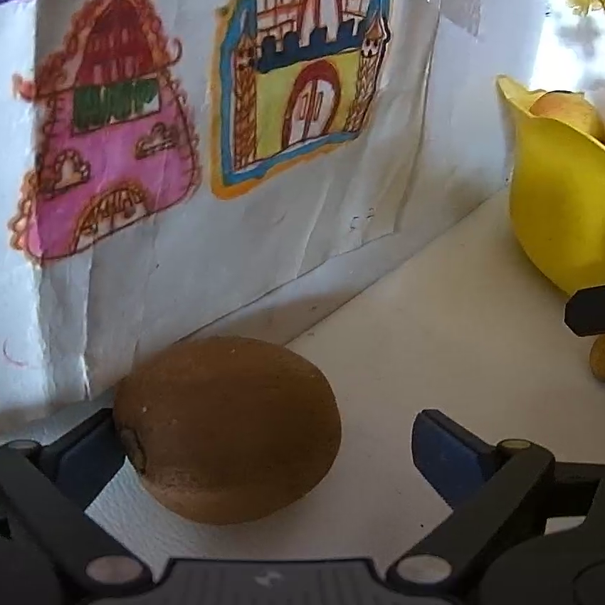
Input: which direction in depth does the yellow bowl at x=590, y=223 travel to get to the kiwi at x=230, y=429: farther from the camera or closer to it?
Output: Closer.
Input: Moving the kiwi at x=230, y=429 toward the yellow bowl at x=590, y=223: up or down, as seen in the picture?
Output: Up.
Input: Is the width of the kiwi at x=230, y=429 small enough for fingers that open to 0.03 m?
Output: No.
